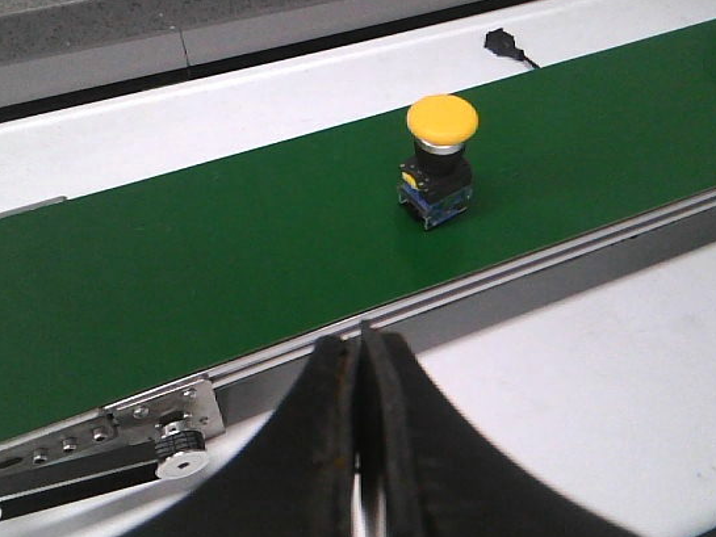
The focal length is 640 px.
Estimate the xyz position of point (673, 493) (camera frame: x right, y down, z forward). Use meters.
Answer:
(0.173, 0.123, 0.365)

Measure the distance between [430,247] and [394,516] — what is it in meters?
0.312

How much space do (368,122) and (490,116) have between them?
0.283ft

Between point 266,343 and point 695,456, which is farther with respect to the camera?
point 695,456

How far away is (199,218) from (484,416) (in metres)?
0.211

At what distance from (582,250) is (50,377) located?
30.8 centimetres

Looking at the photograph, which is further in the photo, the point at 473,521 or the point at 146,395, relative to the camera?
the point at 146,395

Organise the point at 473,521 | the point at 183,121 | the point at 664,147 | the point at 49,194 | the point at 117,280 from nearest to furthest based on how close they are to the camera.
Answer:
the point at 473,521 < the point at 117,280 < the point at 664,147 < the point at 49,194 < the point at 183,121

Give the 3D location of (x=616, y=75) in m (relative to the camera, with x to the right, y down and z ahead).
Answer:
(0.191, -0.143, 0.472)

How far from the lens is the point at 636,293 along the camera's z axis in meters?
0.443

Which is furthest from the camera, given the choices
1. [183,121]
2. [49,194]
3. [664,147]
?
[183,121]

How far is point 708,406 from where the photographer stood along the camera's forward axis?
394mm

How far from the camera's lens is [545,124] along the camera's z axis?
0.443m

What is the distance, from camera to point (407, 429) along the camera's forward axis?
0.277 feet

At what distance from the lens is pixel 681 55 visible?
48.5cm

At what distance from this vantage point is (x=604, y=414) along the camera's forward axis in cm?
39.2

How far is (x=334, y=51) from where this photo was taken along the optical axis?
61.0cm

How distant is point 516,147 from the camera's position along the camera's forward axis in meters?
0.429

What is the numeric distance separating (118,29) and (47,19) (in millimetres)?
53

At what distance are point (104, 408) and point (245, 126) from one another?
296mm

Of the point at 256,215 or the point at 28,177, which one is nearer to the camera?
the point at 256,215

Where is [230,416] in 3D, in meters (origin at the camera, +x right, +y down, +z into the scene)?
(-0.074, 0.086, 0.380)

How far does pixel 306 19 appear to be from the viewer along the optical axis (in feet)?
1.909
